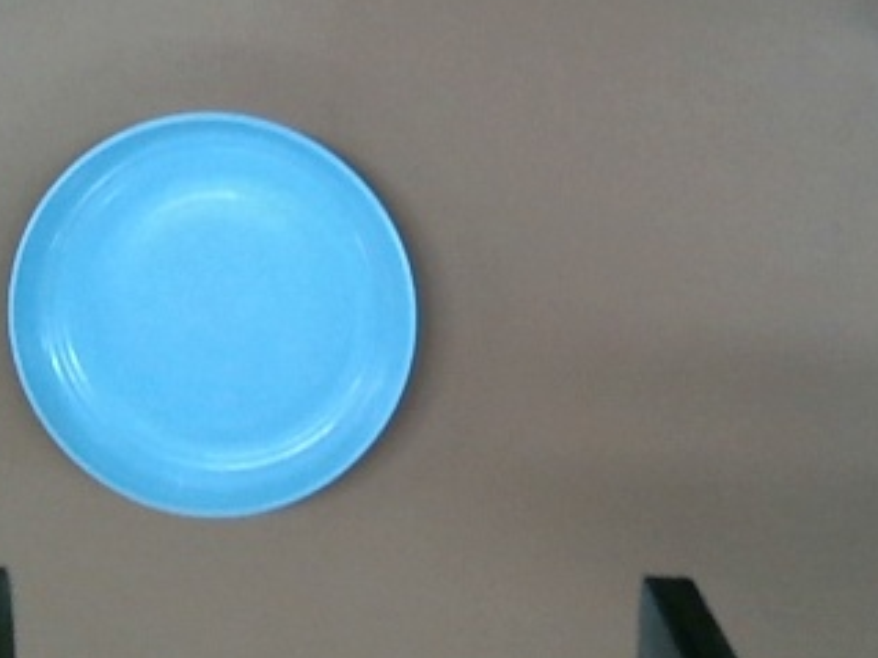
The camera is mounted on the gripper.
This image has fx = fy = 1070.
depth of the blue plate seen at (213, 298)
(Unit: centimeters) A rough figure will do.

I'd say 54 centimeters.

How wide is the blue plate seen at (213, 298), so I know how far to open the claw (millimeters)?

Around 200 millimeters, I'd say.

